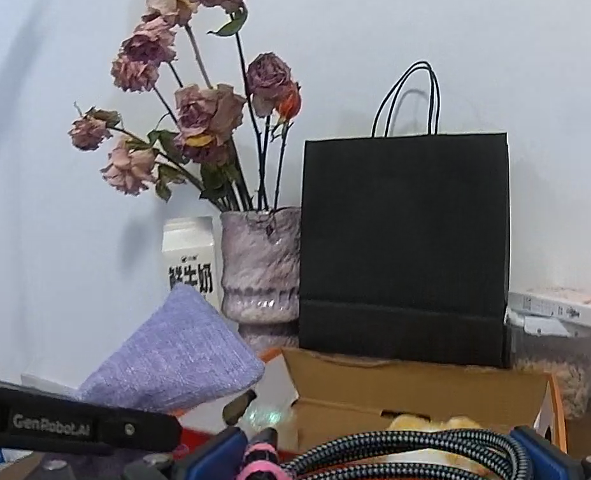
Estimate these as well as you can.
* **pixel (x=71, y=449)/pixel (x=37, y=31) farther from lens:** Pixel (x=37, y=31)
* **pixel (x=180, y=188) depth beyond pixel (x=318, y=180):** 24.0 centimeters
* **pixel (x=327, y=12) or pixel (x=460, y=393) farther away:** Pixel (x=327, y=12)
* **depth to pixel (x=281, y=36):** 70.5 centimeters
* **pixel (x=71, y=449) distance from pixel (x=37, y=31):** 127.5 centimeters
